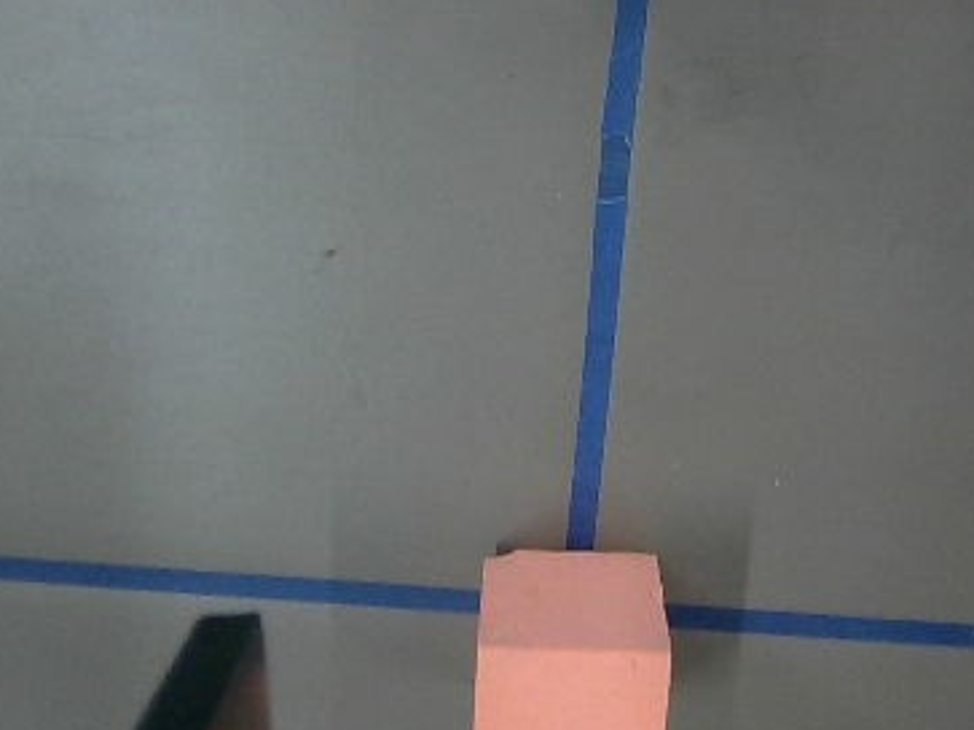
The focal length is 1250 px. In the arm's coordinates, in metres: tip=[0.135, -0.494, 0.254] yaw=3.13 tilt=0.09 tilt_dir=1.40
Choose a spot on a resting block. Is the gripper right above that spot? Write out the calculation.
Resting block: at (572, 683)
Where the gripper would land: (593, 200)
Offset right in the picture ≈ -0.009 m
Offset up in the picture ≈ -0.143 m
Picture right, in the arm's axes = (cos(yaw), sin(yaw)) = (cos(3.13), sin(3.13)) = (-1.000, 0.012)
Picture up, in the arm's axes = (-sin(yaw), cos(yaw)) = (-0.012, -1.000)
Move = offset right × picture right + offset up × picture up = -0.009 × (-1.000, 0.012) + (-0.143) × (-0.012, -1.000) = (0.011, 0.143) m
Target = tip + move = (0.135, -0.494) + (0.011, 0.143) = (0.146, -0.351) m
Length of the move = √(0.011² + 0.143²) = 0.143 m
Lined up (within 0.02 m)? 0.143 ≥ 0.02, so no
